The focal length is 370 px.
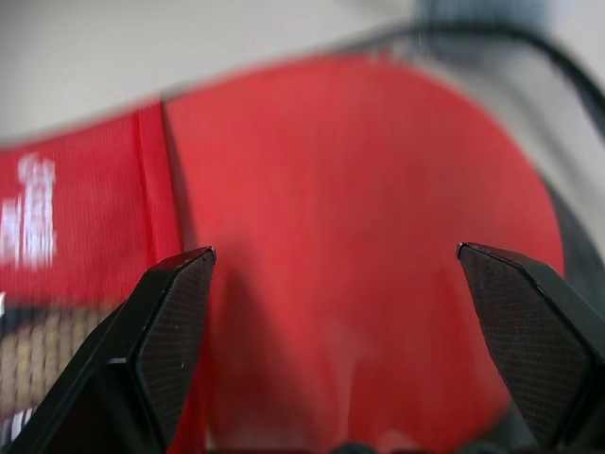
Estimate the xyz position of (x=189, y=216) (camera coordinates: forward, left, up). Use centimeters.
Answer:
(11.7, 3.4, 0.4)

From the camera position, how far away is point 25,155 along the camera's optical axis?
12.1cm

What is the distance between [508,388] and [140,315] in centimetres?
8.0

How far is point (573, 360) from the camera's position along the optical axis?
0.200 feet

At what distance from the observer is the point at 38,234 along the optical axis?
0.366 ft

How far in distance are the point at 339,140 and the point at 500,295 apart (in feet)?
0.219

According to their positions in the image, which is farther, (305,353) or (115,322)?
(305,353)

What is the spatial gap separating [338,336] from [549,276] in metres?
0.052

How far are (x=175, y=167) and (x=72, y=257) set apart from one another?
4.1 cm

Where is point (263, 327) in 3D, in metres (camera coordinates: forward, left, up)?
(0.104, 0.010, -0.028)

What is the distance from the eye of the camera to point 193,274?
3.33 inches

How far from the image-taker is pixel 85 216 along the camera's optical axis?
11.4 centimetres

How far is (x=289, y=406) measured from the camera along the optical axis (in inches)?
3.79

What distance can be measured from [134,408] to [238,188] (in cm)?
7.3

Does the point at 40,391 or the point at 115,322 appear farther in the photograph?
the point at 40,391

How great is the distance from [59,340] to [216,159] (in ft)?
0.231

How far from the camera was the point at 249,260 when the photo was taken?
4.40 inches

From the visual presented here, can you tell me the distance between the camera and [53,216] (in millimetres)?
114

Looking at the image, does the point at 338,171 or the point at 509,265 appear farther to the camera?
the point at 338,171

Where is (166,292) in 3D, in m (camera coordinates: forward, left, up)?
(0.071, 0.025, -0.012)

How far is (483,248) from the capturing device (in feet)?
0.311
